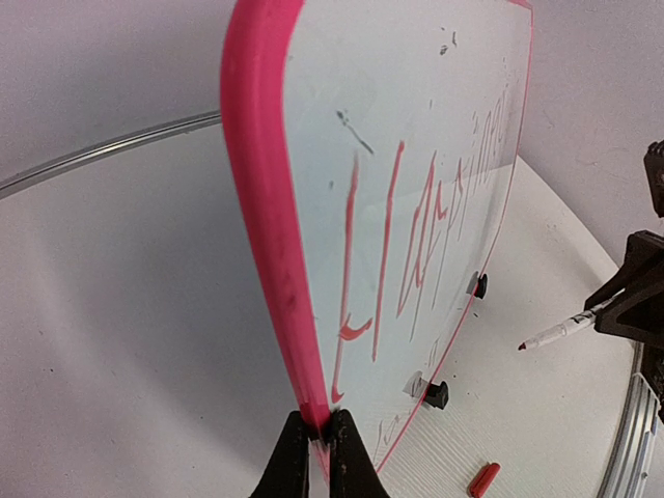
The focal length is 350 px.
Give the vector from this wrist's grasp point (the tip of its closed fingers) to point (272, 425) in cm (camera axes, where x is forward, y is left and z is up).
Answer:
(16.3, 4.1, -9.6)

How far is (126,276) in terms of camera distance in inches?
11.41

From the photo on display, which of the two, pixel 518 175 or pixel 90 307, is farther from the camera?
pixel 518 175

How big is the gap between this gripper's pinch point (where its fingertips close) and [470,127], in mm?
112

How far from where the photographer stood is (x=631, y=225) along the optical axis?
0.574 m

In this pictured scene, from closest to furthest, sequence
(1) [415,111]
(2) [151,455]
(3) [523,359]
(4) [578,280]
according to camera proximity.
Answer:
1. (1) [415,111]
2. (2) [151,455]
3. (3) [523,359]
4. (4) [578,280]

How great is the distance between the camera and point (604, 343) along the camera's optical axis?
1.429ft

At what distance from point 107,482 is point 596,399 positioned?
575 mm

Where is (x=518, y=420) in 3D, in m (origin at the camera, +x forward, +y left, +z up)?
(0.314, -0.214, -0.195)

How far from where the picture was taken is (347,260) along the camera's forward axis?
62 mm

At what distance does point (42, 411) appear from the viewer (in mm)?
195

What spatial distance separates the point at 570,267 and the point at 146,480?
666 millimetres

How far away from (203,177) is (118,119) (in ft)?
0.486

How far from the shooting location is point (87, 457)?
0.190 m

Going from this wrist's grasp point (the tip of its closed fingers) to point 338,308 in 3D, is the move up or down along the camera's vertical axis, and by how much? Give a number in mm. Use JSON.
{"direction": "up", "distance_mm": 39}

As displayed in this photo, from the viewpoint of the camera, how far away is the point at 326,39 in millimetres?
39

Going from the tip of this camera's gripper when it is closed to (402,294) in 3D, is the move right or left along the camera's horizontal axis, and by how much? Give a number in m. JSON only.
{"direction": "right", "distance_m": 0.023}

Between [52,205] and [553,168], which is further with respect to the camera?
[553,168]

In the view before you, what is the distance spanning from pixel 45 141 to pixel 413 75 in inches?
17.33

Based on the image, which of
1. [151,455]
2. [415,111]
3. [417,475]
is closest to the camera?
[415,111]

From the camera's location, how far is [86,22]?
256 millimetres

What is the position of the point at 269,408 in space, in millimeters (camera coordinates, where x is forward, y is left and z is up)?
(265, 44, -135)

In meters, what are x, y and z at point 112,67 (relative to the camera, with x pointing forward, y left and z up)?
(0.323, 0.242, 0.201)

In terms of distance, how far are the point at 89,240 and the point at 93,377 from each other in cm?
13.7

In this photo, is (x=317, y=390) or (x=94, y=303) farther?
(x=94, y=303)

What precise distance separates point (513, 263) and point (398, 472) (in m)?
0.343

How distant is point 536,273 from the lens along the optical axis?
47.3 centimetres
